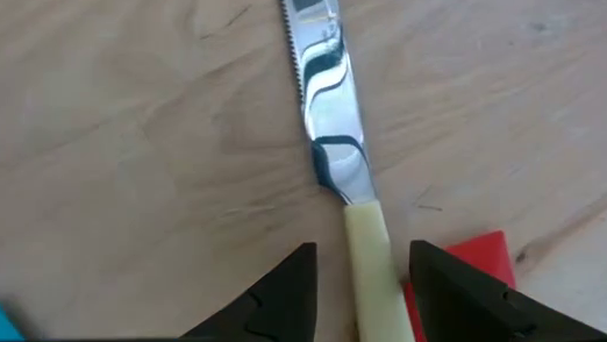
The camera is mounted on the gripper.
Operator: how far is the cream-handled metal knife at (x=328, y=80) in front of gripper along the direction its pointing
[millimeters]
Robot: 15
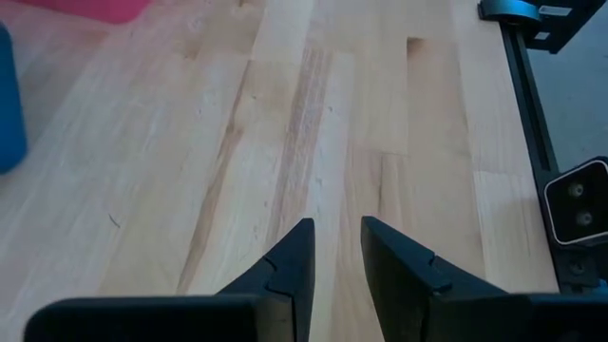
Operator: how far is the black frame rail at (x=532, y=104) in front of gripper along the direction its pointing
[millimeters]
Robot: 164
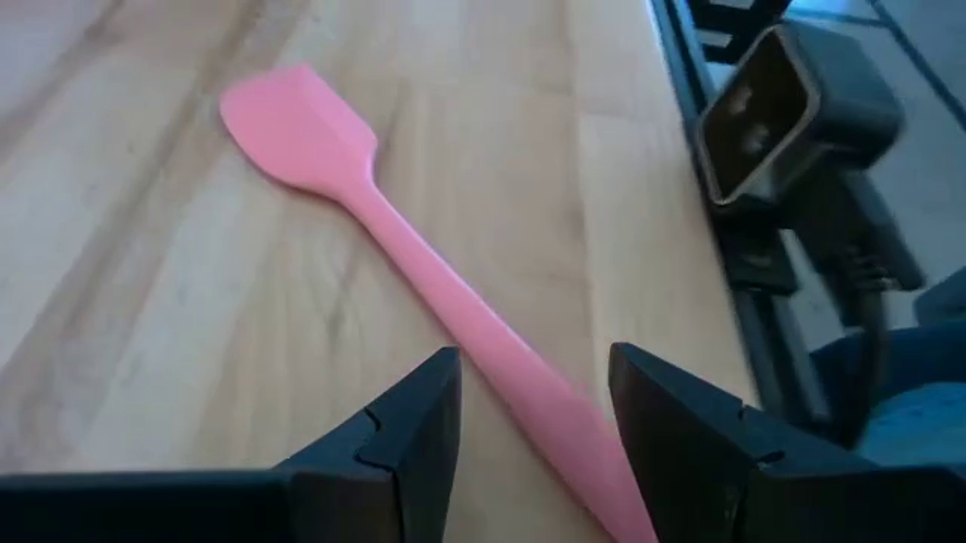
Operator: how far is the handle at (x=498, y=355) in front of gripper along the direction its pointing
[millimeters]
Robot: 18
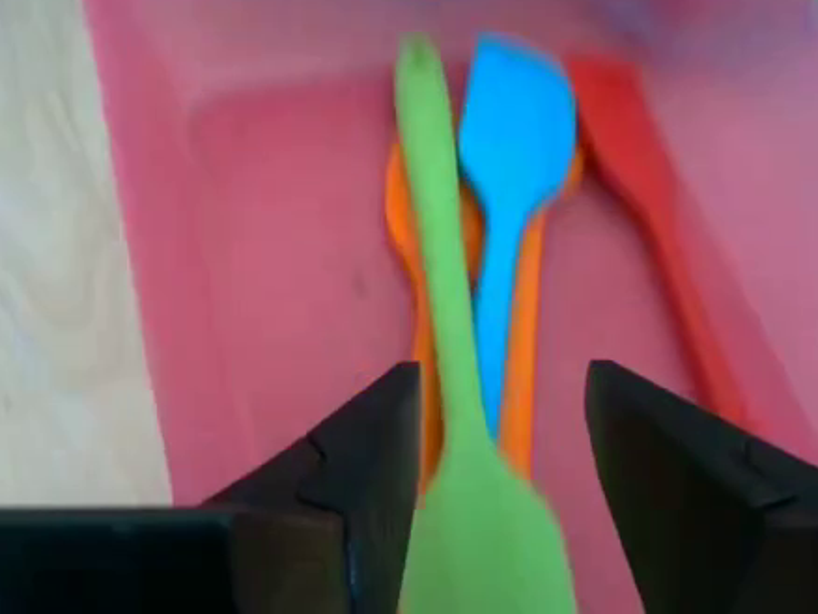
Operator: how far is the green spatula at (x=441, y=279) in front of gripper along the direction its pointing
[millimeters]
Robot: 62
